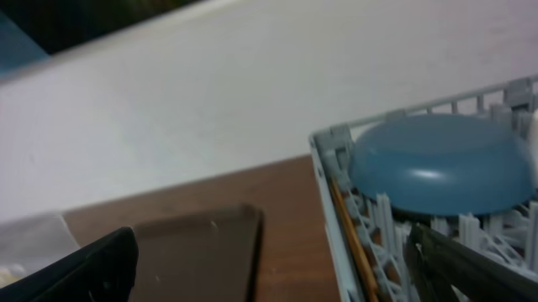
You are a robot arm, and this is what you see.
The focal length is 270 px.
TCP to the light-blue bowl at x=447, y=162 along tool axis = 0.171 metres.
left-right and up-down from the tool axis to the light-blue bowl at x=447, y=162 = 0.180 metres to the right, 0.053 metres down.
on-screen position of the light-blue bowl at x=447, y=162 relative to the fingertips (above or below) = Above.
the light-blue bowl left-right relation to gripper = Right.
